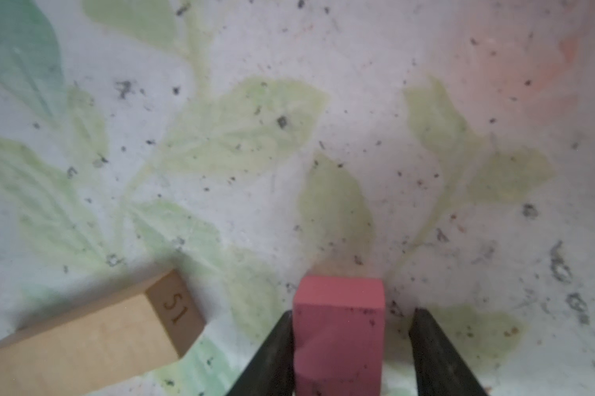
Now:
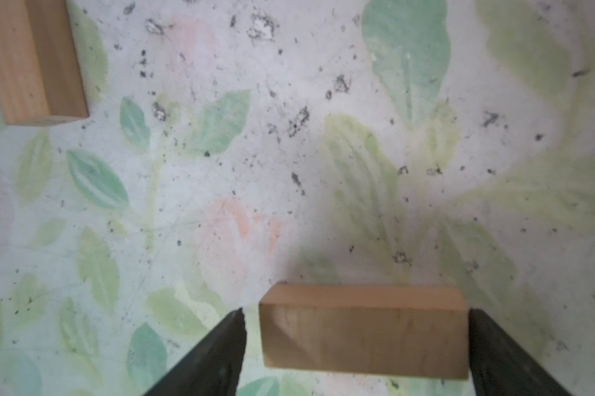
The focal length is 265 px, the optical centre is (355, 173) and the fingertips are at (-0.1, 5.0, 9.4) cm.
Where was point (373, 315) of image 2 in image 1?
[67, 333]
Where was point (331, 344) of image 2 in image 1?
[47, 376]
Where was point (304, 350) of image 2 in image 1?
[30, 390]
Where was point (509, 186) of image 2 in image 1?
[174, 150]
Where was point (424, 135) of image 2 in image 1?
[72, 128]
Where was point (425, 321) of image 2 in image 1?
[114, 319]
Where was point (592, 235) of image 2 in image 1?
[267, 170]
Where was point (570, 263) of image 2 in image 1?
[261, 205]
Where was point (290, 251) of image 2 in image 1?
[12, 294]
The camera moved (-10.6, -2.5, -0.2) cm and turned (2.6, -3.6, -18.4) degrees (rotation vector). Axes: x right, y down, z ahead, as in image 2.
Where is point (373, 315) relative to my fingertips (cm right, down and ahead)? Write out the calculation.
Same point in image 1: (67, 333)
Lens distortion: small
Corrected for the turn = (67, 333) rotated by (-2.6, 3.6, 18.4) degrees = (61, 245)
Parallax in x = 61 - 373 = -312 px
Pixels from centre = 61 - 355 = -294 px
Depth = (focal length * move right - pixels from centre * move ahead) / parallax = (265 * (-10.6) - (-294) * (-0.2)) / (-312) = (-2809 - 58.8) / (-312) = -2867.8 / (-312) = 9.2 cm
Right of the camera ≈ 0.6 cm
Down from the camera ≈ 4.6 cm
Offset = (right, down, depth) - fingertips = (0.6, 4.6, 9.2) - (-0.1, 5.0, 9.4) = (0.7, -0.4, -0.2) cm
Between the fingers? yes
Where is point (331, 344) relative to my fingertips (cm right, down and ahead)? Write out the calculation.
Same point in image 1: (47, 376)
Lens distortion: small
Corrected for the turn = (47, 376) rotated by (-2.6, 3.6, 18.4) degrees = (30, 278)
Parallax in x = 30 - 331 = -301 px
Pixels from centre = 30 - 355 = -325 px
Depth = (focal length * move right - pixels from centre * move ahead) / parallax = (265 * (-10.6) - (-325) * (-0.2)) / (-301) = (-2809 - 65) / (-301) = -2874 / (-301) = 9.5 cm
Right of the camera ≈ -0.8 cm
Down from the camera ≈ 5.8 cm
Offset = (right, down, depth) - fingertips = (-0.8, 5.8, 9.5) - (-0.1, 5.0, 9.4) = (-0.7, 0.8, 0.1) cm
Between the fingers? yes
